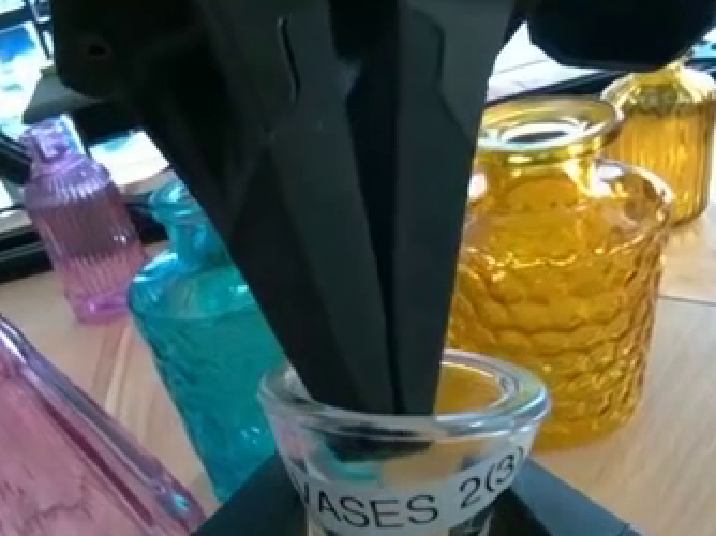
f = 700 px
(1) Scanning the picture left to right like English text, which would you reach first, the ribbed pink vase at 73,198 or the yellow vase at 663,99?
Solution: the ribbed pink vase
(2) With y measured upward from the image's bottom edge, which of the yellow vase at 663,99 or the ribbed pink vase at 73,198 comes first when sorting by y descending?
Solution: the yellow vase
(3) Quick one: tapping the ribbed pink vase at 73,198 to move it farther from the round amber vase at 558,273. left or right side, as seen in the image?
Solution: right
